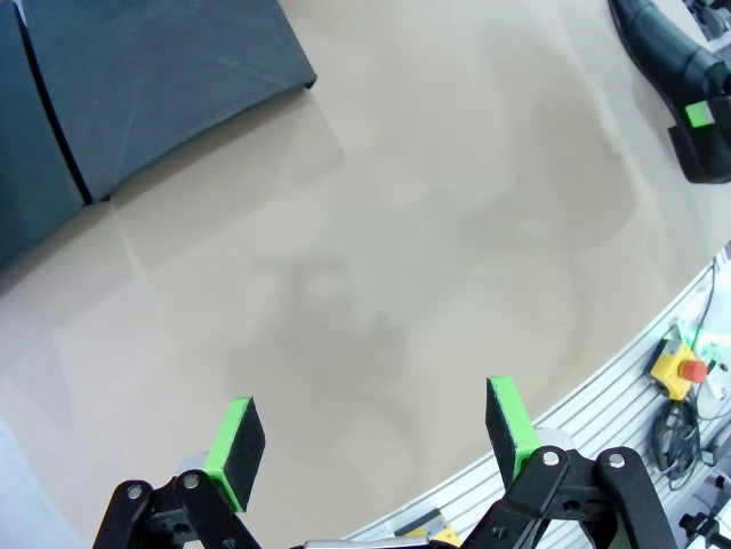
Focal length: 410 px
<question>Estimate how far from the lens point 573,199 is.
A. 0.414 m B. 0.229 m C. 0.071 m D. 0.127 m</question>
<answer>A</answer>
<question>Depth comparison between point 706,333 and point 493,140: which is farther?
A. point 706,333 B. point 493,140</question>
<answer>A</answer>
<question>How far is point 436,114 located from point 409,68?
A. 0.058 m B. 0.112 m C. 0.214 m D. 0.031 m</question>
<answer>A</answer>
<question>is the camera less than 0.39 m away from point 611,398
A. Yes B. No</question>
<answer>B</answer>
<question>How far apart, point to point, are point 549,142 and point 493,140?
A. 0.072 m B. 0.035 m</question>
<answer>A</answer>
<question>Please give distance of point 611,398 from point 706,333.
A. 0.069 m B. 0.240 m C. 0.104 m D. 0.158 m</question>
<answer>B</answer>
